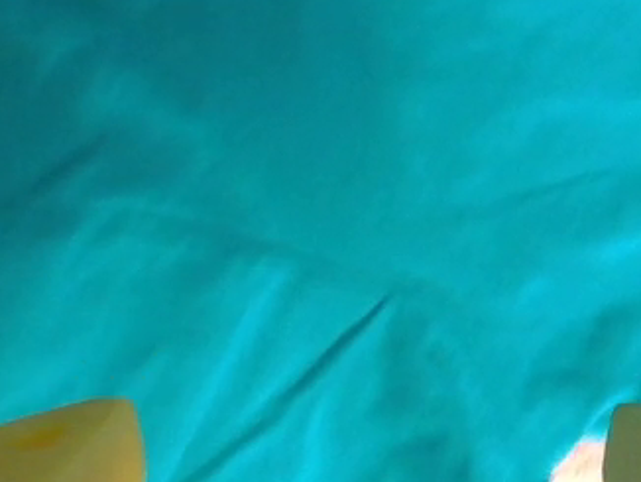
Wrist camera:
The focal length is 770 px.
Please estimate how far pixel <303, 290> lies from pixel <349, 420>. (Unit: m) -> Just about 0.034 m.
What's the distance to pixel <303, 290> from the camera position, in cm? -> Pixel <303, 290> sits about 16.8 cm away.
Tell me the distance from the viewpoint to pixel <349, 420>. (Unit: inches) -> Approximately 7.1 in.
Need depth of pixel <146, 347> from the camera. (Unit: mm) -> Pixel <146, 347> sits about 155 mm away.
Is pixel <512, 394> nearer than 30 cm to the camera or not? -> Yep.
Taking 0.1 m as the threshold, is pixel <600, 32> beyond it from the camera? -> Yep.
